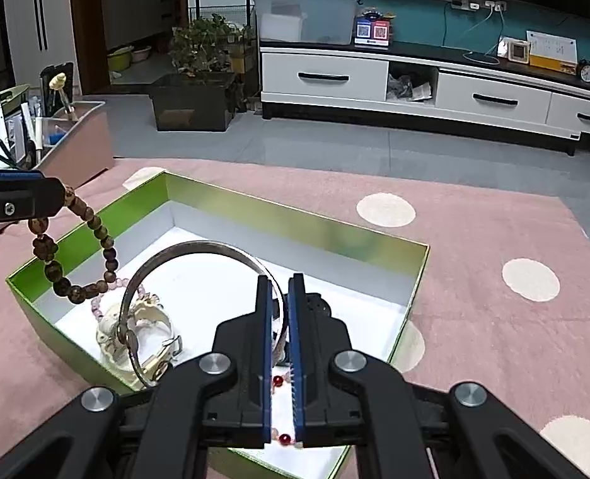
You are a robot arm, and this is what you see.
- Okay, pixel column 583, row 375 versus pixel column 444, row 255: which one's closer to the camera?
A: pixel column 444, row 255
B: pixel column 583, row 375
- B: pixel column 583, row 375
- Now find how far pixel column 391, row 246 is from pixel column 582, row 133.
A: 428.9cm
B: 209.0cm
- B: 209.0cm
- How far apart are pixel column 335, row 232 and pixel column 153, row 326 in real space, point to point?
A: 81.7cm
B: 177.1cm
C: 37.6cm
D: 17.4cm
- D: 17.4cm
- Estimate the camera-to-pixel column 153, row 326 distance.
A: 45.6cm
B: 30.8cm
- B: 30.8cm
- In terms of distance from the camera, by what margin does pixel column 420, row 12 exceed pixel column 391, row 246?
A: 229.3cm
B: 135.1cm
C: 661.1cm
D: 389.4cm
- B: 135.1cm
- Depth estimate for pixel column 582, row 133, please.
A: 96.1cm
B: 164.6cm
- B: 164.6cm
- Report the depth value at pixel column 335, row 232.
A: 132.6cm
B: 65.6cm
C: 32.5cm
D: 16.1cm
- C: 32.5cm
